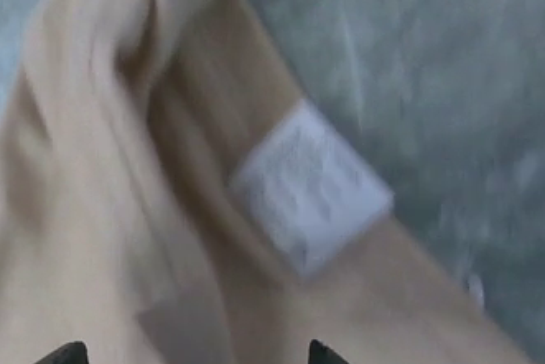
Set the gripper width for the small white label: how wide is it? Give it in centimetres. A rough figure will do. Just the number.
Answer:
3
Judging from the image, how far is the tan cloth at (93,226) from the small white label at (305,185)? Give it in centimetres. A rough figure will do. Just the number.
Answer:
5
